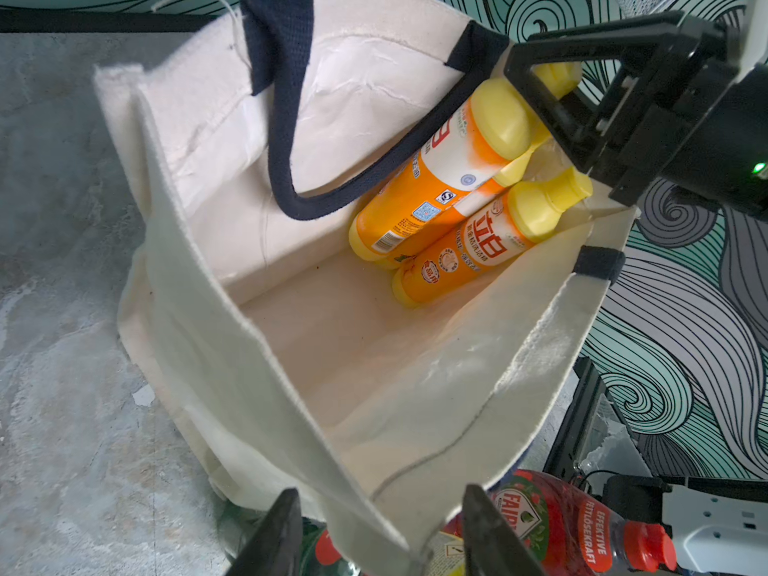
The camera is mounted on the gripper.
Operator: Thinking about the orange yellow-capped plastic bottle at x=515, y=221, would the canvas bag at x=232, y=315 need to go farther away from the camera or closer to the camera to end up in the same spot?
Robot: farther
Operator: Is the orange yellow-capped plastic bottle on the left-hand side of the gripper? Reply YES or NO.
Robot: NO
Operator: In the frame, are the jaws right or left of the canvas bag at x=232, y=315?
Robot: right
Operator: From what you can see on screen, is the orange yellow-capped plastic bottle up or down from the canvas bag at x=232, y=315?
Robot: up
